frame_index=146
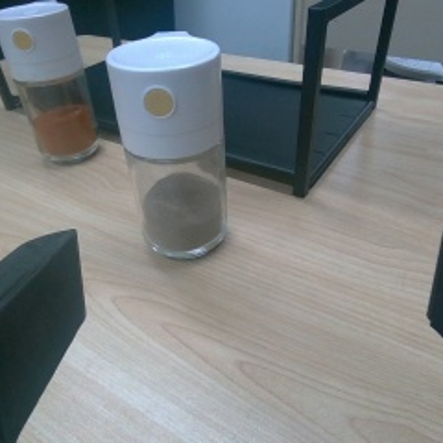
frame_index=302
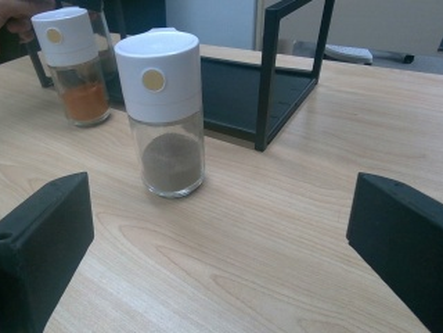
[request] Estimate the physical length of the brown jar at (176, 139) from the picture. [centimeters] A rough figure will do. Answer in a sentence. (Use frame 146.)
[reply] It comes to about 14 centimeters.
